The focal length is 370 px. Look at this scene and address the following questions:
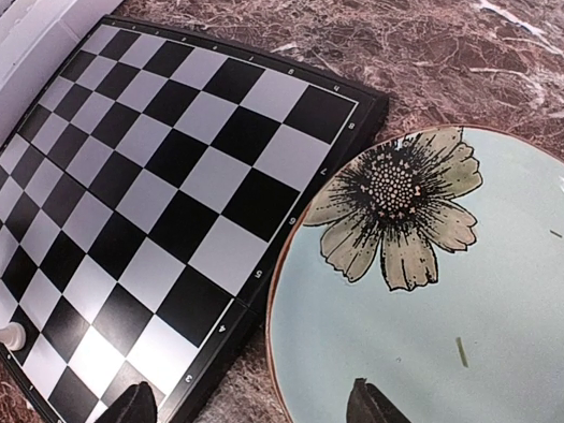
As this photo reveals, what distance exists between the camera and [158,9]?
30.0 cm

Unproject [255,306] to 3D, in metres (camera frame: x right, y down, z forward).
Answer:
(-0.013, 0.047, 0.178)

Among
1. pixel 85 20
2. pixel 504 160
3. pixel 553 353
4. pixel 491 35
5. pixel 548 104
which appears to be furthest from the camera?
pixel 85 20

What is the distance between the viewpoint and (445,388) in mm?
152

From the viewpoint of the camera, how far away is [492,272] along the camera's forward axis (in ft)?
0.55

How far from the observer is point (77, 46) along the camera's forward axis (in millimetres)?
285

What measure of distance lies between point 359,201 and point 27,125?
28.0 centimetres

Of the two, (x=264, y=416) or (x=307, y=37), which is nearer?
(x=264, y=416)

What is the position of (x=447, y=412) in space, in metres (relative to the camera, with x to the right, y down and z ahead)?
(0.082, 0.095, 0.147)

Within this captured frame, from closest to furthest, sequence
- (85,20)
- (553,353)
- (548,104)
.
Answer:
(553,353), (548,104), (85,20)

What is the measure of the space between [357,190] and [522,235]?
0.311 ft

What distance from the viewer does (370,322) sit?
0.17 meters

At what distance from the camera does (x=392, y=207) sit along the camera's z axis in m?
0.18

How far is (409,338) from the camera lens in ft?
0.54

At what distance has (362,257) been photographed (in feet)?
0.59

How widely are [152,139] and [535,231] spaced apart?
0.23 m

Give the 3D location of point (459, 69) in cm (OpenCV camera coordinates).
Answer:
(12.1, -9.6, 21.8)

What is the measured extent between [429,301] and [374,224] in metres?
0.05

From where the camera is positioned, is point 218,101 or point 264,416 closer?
point 264,416

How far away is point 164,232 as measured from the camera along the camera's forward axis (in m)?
0.20

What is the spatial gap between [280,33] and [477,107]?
0.492ft

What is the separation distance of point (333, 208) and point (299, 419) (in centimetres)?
10.2

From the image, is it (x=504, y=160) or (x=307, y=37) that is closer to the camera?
(x=504, y=160)
